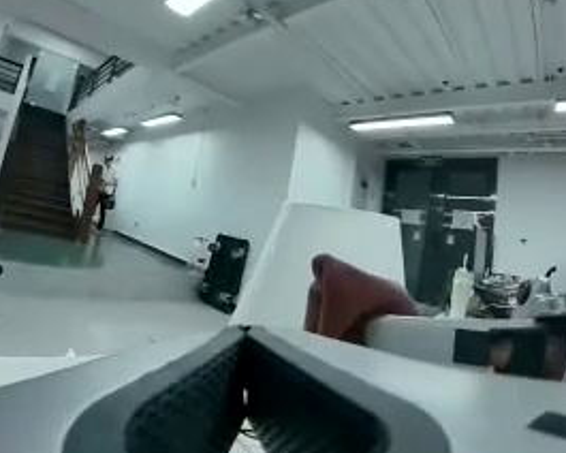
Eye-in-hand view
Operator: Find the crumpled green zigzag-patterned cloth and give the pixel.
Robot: This image doesn't seem to have a crumpled green zigzag-patterned cloth in it.
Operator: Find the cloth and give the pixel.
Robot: (353, 293)
